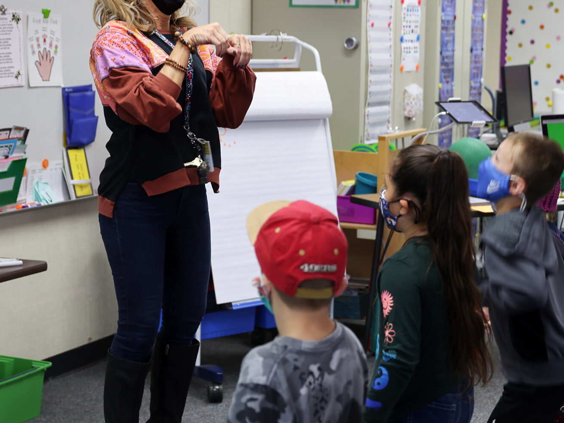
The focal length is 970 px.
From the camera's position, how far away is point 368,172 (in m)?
4.48

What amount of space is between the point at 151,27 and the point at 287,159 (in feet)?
5.04

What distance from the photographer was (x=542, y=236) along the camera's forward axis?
2157mm

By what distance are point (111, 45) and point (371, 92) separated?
2.66 m

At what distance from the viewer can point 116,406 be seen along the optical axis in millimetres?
2622

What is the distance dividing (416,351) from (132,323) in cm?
94

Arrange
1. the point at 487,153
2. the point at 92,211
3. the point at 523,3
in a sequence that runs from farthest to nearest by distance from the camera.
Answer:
1. the point at 523,3
2. the point at 92,211
3. the point at 487,153

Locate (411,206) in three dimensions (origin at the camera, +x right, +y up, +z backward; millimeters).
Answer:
(273, 11, -2032)

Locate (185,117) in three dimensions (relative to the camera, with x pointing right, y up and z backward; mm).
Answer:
(-252, 246, -2579)

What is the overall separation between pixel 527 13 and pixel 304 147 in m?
3.99

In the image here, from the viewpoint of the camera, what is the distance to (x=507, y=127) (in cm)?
580

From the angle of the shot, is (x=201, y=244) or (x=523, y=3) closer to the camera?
(x=201, y=244)

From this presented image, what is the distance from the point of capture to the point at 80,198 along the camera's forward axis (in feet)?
13.7

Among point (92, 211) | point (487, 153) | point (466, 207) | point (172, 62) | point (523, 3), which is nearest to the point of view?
point (466, 207)

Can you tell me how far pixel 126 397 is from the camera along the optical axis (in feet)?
8.61

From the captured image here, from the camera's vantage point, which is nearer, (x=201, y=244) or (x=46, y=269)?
(x=201, y=244)

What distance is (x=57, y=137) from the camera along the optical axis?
4046 millimetres

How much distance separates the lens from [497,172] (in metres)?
2.20

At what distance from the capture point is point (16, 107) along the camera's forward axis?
3832 millimetres

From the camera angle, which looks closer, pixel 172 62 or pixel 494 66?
pixel 172 62

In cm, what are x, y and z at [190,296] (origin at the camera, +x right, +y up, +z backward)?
(-25, -23, -270)

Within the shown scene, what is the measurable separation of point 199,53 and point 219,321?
6.06 ft

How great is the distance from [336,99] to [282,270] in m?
3.51
